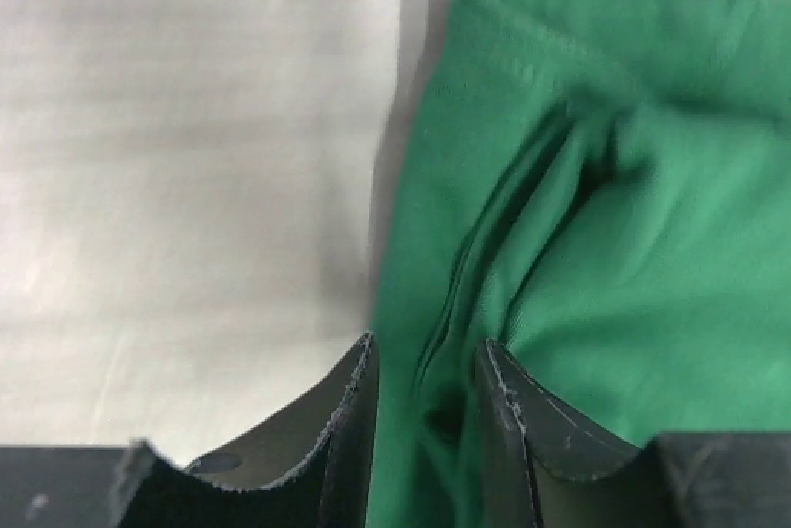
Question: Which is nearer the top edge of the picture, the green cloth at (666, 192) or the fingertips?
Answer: The green cloth at (666, 192).

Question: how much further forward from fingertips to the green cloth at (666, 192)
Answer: 2.9 centimeters.

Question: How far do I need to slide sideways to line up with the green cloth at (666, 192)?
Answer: Right by 5.9 centimeters.

